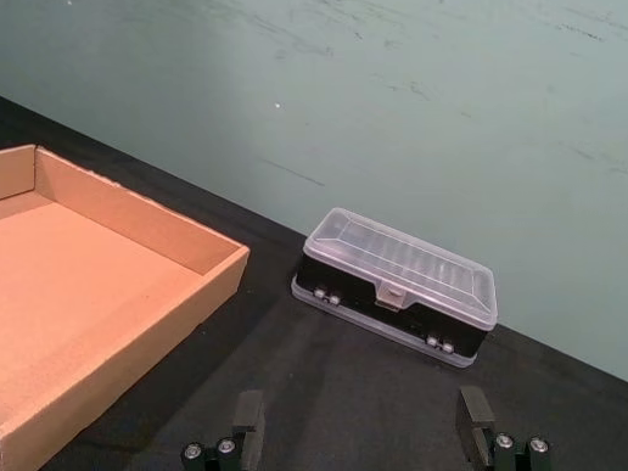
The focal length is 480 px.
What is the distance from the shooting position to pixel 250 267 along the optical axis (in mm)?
403

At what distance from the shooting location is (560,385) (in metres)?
0.386

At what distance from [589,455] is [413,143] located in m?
0.455

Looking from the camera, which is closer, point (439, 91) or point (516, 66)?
point (516, 66)

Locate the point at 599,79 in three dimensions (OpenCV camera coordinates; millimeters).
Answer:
(345, -189, 569)

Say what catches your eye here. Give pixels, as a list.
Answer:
- clear lid [397,285]

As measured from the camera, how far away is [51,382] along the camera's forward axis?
0.249 meters

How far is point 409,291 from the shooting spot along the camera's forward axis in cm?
35.2

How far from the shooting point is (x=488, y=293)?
0.380 m

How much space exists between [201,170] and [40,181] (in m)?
0.435

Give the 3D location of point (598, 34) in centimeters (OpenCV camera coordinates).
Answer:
(33.5, -23.7, 55.5)

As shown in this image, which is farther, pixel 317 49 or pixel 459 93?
pixel 317 49

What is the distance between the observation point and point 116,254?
361 millimetres

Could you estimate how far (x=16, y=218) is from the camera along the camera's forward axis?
362 mm

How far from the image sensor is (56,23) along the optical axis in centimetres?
82.6

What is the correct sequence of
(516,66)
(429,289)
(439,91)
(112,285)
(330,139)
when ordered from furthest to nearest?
(330,139), (439,91), (516,66), (429,289), (112,285)

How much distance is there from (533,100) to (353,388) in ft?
1.548

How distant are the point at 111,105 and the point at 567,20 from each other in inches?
28.16
